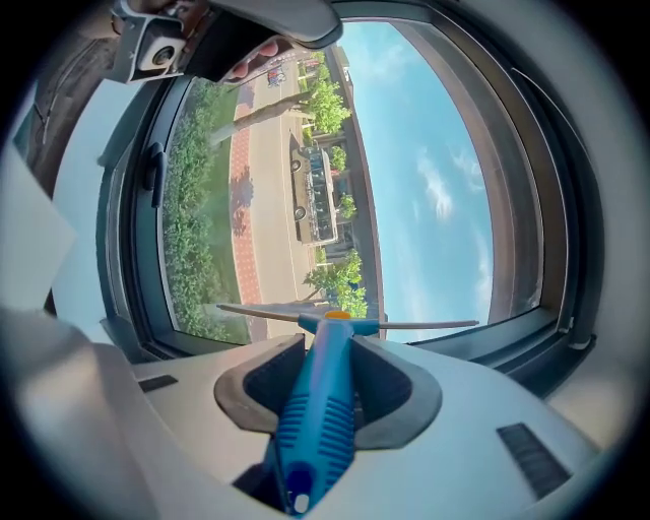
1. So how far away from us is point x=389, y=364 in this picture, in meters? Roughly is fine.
0.06
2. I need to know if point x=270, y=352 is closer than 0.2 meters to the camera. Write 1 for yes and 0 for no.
1
